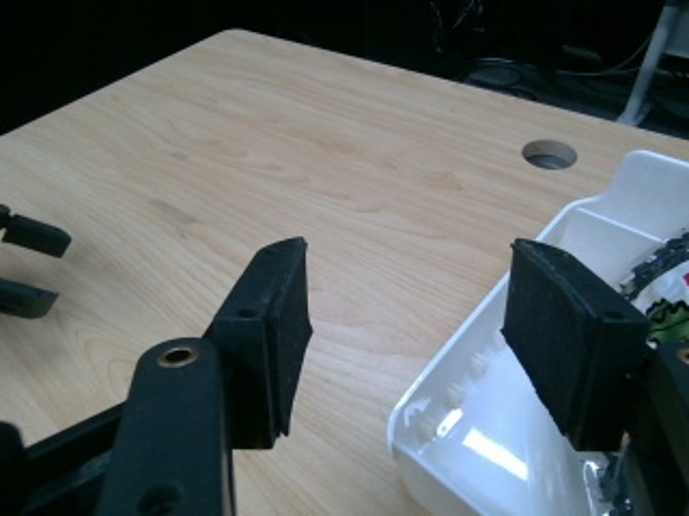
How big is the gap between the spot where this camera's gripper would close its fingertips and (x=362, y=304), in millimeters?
221

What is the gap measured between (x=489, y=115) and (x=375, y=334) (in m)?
0.30

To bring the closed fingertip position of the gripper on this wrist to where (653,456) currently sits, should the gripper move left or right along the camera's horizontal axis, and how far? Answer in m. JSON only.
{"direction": "right", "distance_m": 0.031}

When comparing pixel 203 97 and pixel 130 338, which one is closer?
pixel 130 338

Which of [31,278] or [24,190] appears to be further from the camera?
[24,190]

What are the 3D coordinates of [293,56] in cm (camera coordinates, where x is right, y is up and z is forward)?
(-6.7, 27.0, 63.1)

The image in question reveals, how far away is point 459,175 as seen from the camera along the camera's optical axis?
1.378 ft

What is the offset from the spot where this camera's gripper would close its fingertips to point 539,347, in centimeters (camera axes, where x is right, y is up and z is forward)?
(2.3, -1.1, -2.4)

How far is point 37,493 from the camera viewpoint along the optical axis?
6.3 centimetres

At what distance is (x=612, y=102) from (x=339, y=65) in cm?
142.0

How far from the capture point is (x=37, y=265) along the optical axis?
399 millimetres

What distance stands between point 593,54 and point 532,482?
6.705 ft

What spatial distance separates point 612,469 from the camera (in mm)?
193

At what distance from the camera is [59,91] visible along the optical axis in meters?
1.09

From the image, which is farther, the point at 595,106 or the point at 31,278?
the point at 595,106

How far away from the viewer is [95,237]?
0.42m

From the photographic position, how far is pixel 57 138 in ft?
1.79

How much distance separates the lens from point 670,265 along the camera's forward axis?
0.23 metres

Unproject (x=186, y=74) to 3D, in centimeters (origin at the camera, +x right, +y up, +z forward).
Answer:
(-20.8, 24.3, 62.5)

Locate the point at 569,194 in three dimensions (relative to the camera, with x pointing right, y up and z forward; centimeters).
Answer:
(19.1, 5.4, 38.6)

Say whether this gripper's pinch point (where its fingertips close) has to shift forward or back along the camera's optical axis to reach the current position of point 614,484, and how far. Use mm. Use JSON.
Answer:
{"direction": "forward", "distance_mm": 79}

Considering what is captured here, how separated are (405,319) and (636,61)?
180.2 centimetres

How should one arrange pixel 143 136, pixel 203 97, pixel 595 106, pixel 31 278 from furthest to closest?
pixel 595 106, pixel 203 97, pixel 143 136, pixel 31 278

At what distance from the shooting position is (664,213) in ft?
0.89

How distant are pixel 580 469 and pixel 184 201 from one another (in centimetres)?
37.4

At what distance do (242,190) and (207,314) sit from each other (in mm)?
144

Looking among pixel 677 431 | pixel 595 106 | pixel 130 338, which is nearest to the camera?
pixel 677 431
